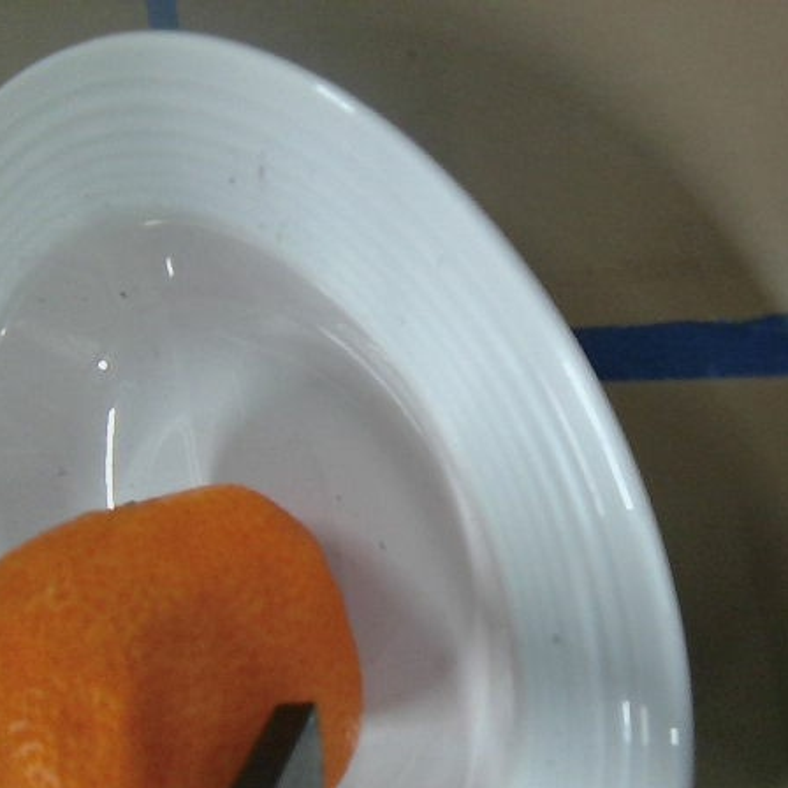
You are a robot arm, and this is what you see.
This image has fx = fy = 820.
How much should the end effector move right or left, up or down, and forward or back to get to the orange near (x=134, y=642) (centimeters)?

left: 7, then up: 2, then back: 2

Is the white round plate near (x=208, y=277) rightward of where the gripper currently is?

No.

how about the white round plate near (x=208, y=277), up or down from the tool axis in the gripper cam?

up

